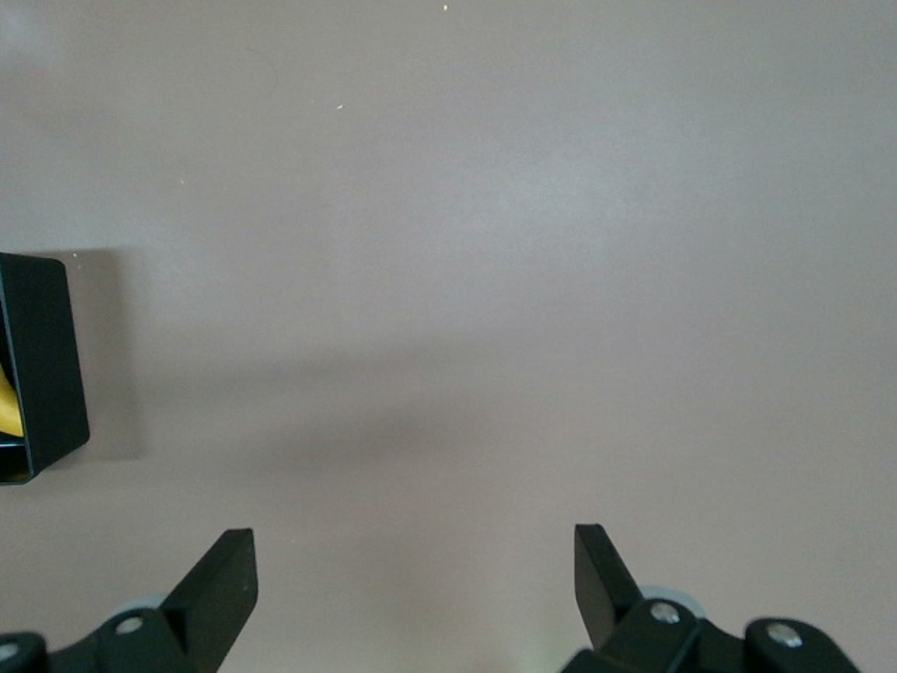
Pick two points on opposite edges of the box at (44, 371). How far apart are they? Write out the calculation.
True size ~ 22.5 cm
Endpoints: (44, 257), (44, 468)
Apparent size = 468 - 257 = 211 px
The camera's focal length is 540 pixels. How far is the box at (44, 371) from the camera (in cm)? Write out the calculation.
Depth = focal length * true size / apparent size = 540 * 22.5 / 211 = 57.6 cm
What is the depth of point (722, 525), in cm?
64.7
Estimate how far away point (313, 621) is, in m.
0.68
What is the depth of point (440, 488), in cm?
65.2
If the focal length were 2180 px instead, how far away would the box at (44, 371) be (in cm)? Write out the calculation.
Depth = focal length * true size / apparent size = 2180 * 22.5 / 211 = 232.5 cm
